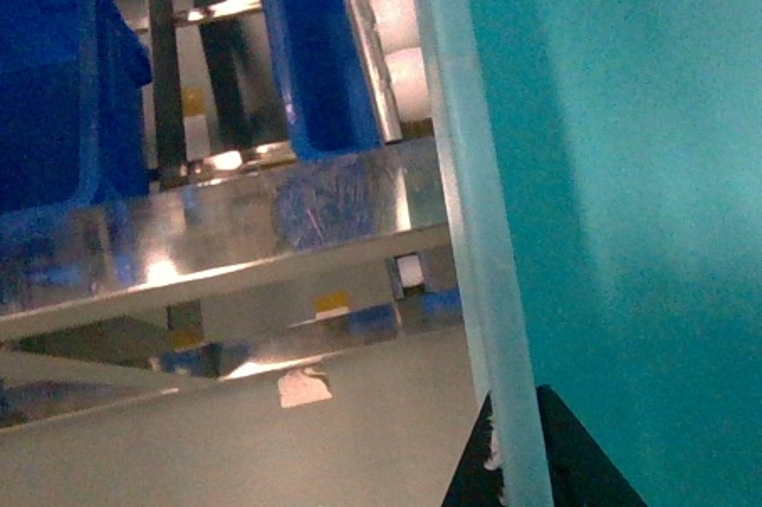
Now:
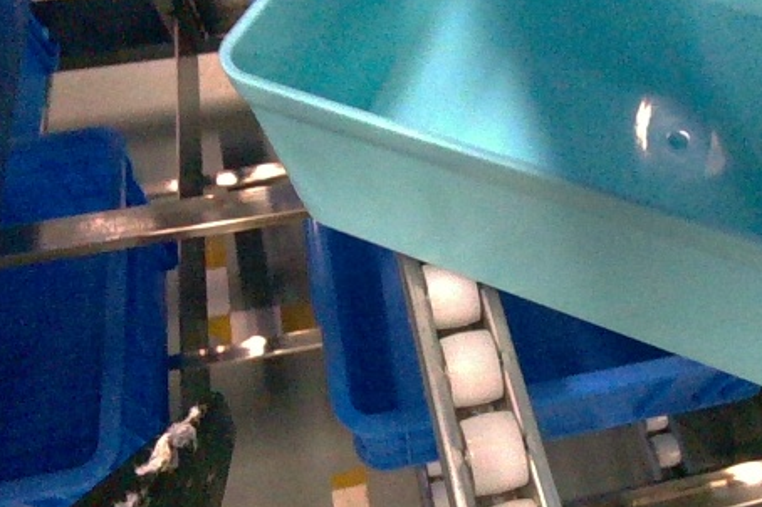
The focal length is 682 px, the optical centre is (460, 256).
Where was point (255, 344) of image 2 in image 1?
[232, 160]
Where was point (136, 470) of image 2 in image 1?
on the gripper
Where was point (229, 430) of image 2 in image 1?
on the gripper
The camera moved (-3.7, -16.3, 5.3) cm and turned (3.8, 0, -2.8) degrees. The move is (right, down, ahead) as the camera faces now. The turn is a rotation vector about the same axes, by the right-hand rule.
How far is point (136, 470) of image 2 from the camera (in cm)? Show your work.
Match in image 1: it moves with the camera, so can't triangulate
Depth ≈ 8.0 cm
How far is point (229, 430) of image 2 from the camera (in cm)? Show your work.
Match in image 1: it moves with the camera, so can't triangulate
Depth ≈ 9.8 cm
